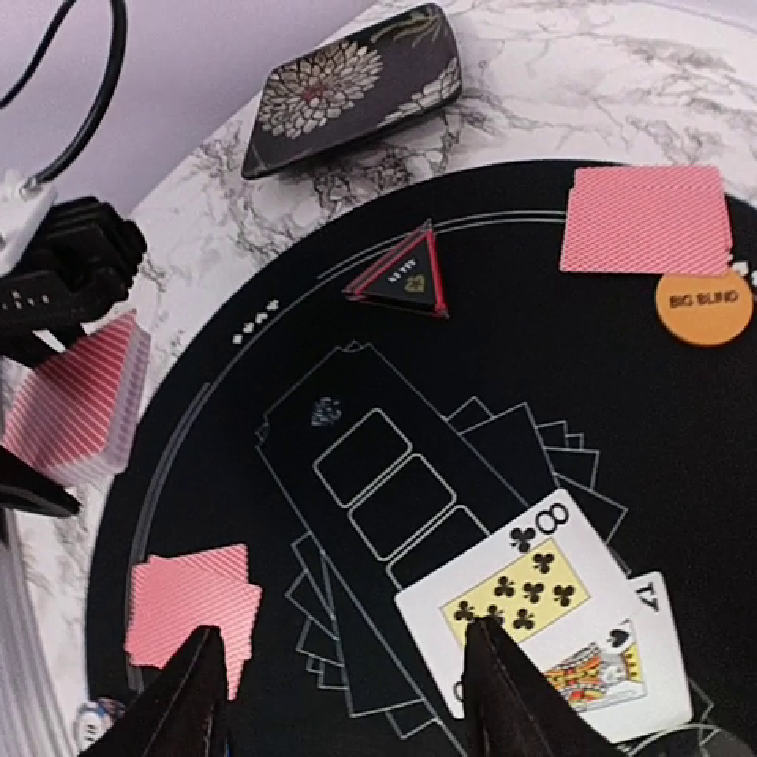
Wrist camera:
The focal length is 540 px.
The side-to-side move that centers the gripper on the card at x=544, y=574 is 3.3 inches right.
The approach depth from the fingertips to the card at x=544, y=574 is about 3.3 inches.
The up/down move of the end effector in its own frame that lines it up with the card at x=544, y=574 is 2.9 inches down.
